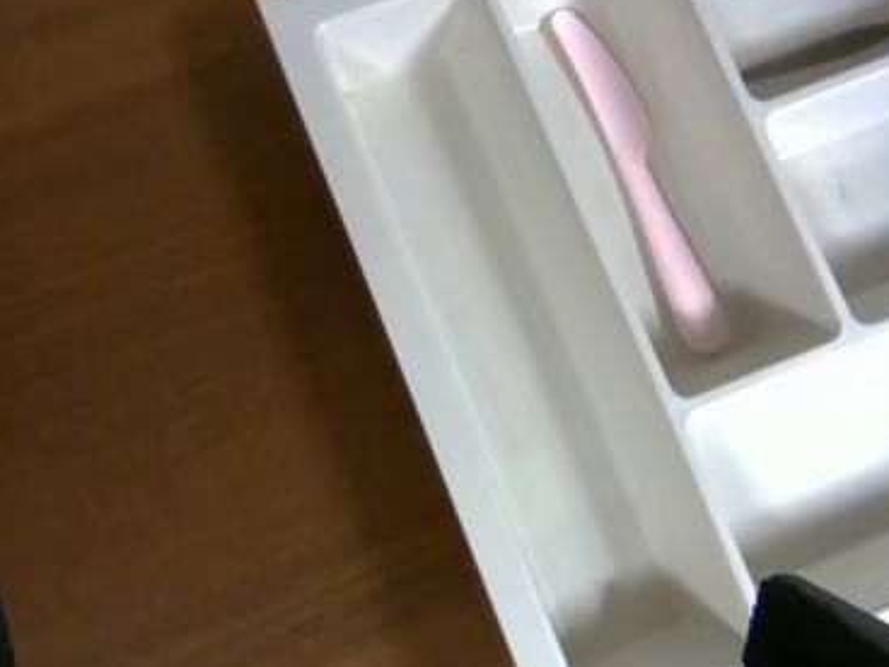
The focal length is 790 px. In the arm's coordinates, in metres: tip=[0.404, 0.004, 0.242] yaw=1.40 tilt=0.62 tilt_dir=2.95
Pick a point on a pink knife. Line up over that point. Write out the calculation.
Pink knife: at (609, 93)
Going straight down, the gripper lands at: (372, 518)
Offset right in the picture ≈ 0.110 m
Offset up in the picture ≈ 0.198 m
Picture right, in the arm's axes = (cos(yaw), sin(yaw)) = (cos(1.40), sin(1.40)) = (0.170, 0.985)
Picture up, in the arm's axes = (-sin(yaw), cos(yaw)) = (-0.985, 0.170)
Move = offset right × picture right + offset up × picture up = 0.110 × (0.170, 0.985) + 0.198 × (-0.985, 0.170) = (-0.176, 0.142) m
Goal = tip + move = (0.404, 0.004) + (-0.176, 0.142) = (0.228, 0.146) m
Distance to move = √((-0.176)² + 0.142²) = 0.226 m
Lined up before moving (within 0.02 m)? 0.226 ≥ 0.02, so no
